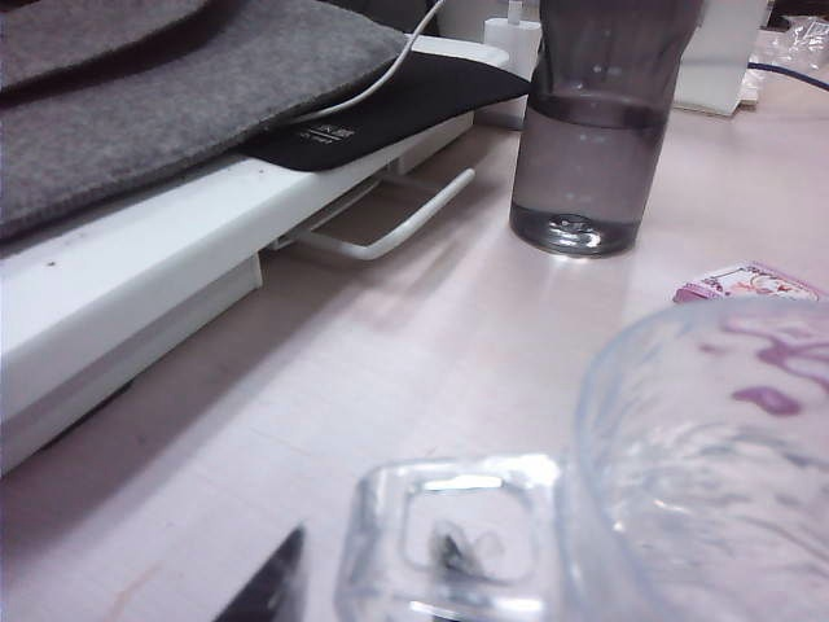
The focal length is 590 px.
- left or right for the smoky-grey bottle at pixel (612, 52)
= right
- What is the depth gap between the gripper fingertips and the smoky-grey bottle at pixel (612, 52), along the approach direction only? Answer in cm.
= 21.4
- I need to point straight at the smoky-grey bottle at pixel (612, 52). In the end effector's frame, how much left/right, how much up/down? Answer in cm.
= right: 8.8 and up: 5.4
